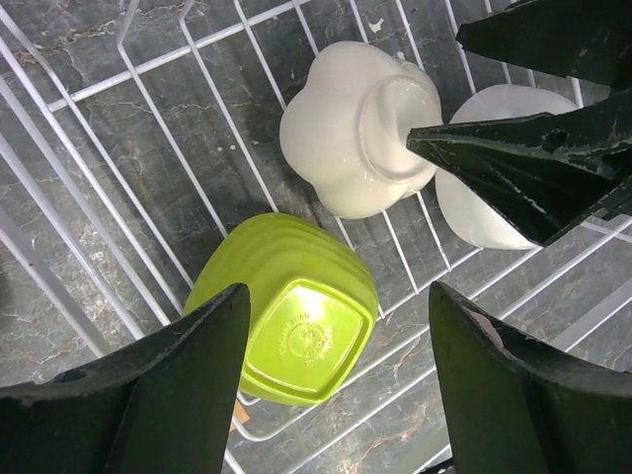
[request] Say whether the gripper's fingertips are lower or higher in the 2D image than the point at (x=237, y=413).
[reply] In the 2D image, the gripper's fingertips appear higher than the point at (x=237, y=413).
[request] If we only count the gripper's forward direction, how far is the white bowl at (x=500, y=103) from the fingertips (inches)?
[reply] The white bowl at (x=500, y=103): 5.6 inches.
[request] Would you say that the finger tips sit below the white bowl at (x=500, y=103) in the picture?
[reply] Yes.
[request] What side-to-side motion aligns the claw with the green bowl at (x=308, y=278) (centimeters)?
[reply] It comes to 1.4 centimeters left.
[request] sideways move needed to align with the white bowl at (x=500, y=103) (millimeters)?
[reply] Close to 97 millimeters right.
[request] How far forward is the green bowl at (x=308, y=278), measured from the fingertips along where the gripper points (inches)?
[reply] Estimated 1.3 inches.
